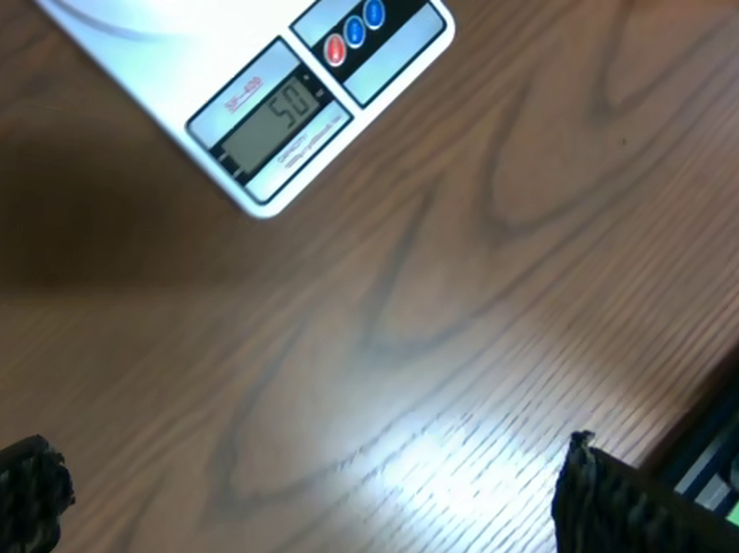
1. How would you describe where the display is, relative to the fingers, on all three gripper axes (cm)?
left 1.7 cm / up 3.5 cm / forward 20.5 cm
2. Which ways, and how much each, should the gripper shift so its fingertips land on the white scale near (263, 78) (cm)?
left 2.6 cm / up 5.3 cm / forward 21.0 cm
